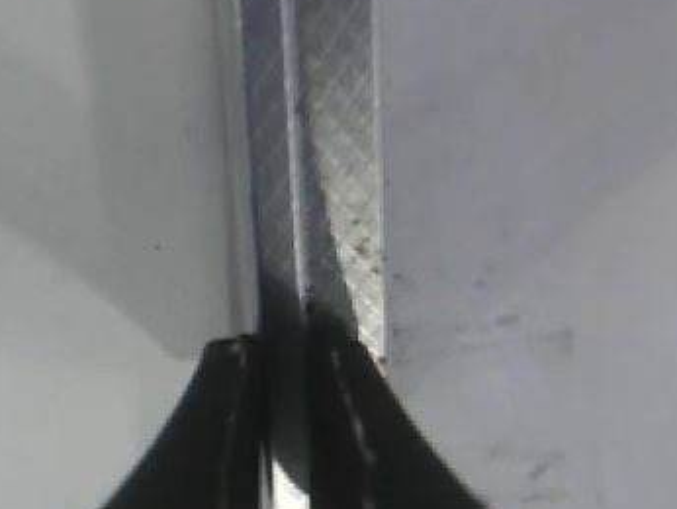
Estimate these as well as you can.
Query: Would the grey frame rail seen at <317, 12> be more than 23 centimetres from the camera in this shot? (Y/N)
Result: N.
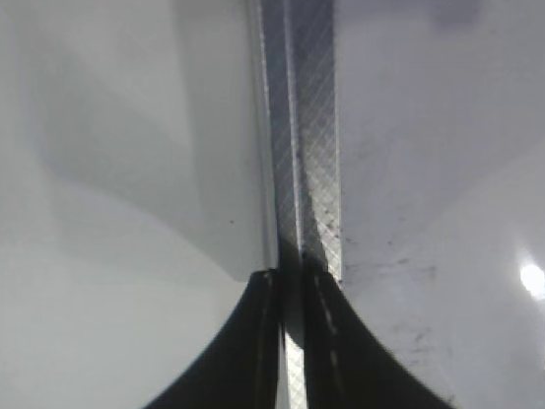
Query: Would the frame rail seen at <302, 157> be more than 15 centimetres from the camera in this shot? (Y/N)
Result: N.
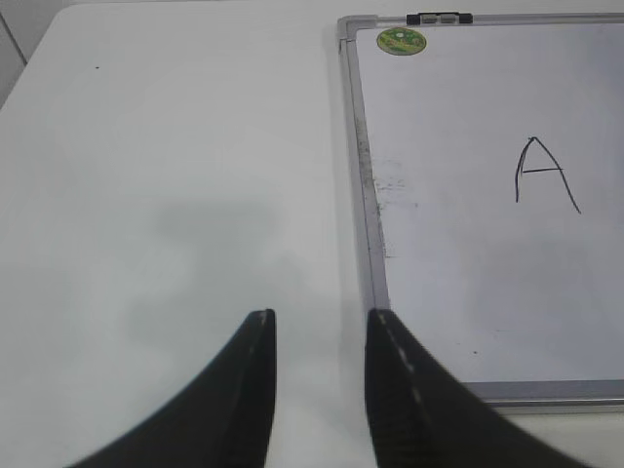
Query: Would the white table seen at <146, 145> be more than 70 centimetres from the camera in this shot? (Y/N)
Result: N.
